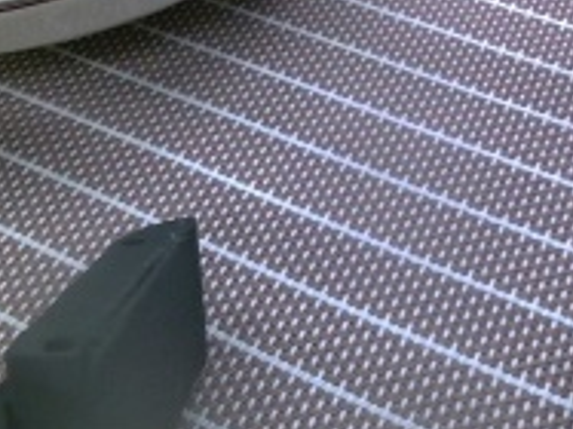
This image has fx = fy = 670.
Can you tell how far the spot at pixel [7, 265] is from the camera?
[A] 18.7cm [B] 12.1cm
[B]
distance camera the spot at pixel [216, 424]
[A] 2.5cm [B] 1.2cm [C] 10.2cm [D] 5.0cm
[C]
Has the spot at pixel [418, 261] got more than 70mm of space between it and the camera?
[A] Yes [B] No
[A]
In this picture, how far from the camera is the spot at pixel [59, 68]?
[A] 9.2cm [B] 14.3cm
[B]
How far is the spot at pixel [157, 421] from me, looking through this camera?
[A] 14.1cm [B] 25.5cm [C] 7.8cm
[C]
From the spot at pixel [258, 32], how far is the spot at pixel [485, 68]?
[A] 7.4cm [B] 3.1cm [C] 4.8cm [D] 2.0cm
[C]
